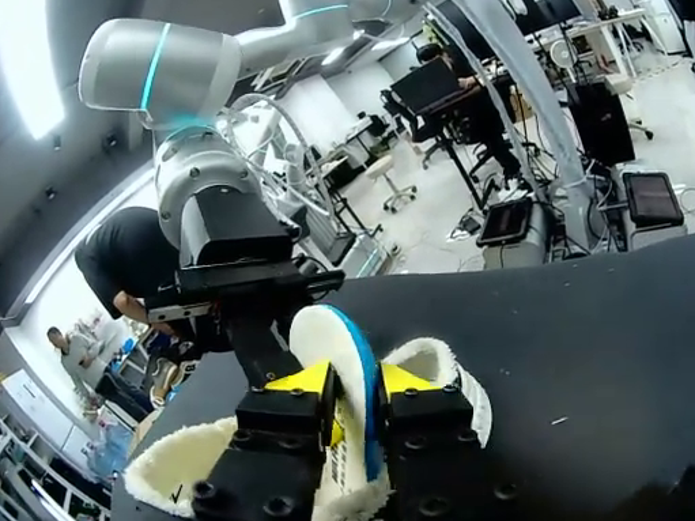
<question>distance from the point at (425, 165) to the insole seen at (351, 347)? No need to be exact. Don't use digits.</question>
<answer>one hundred thirty-nine inches</answer>
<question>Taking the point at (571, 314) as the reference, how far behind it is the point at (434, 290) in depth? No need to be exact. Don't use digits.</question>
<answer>five inches</answer>
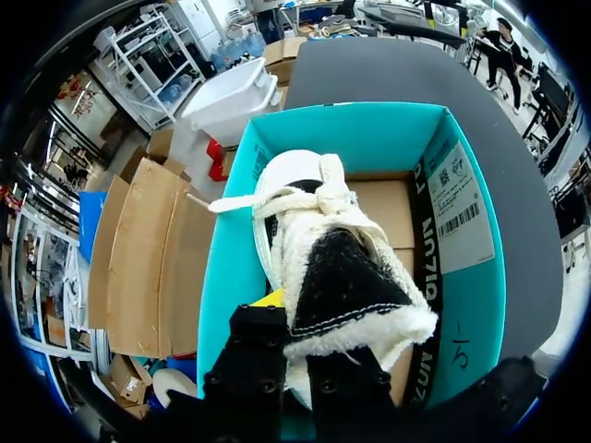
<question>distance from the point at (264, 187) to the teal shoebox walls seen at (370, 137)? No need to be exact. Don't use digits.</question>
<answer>six inches</answer>
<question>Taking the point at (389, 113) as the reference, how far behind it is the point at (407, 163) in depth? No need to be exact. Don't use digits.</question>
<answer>three inches</answer>
